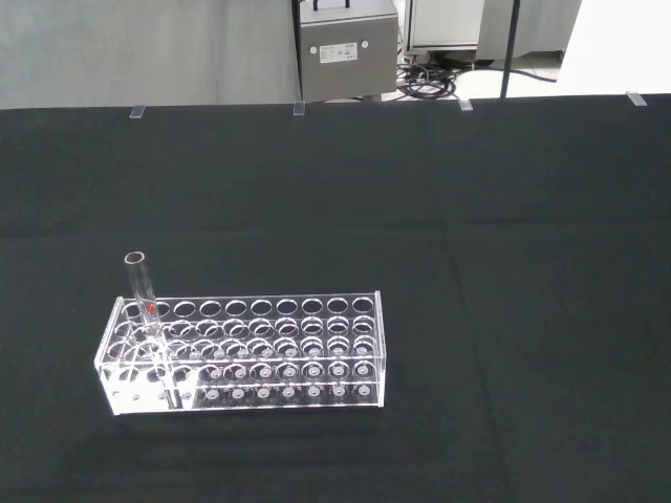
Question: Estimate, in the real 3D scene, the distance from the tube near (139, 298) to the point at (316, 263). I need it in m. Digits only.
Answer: 0.247

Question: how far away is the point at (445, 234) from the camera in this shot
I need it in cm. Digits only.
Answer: 79.3

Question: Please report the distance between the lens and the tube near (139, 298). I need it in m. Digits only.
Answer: 0.554

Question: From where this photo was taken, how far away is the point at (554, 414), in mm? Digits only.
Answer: 591

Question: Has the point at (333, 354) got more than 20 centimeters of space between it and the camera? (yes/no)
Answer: Yes.

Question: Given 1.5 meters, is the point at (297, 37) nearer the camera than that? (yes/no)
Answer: No.

